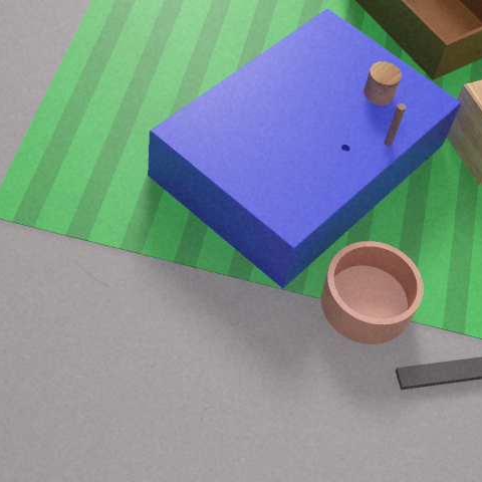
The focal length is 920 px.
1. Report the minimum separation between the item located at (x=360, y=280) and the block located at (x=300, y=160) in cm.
1.2 cm
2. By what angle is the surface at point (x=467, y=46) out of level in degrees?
90°
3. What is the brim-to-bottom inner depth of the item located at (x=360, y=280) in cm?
1.8 cm
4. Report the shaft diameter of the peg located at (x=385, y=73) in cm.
1.8 cm
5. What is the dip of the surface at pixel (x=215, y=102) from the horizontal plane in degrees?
0°
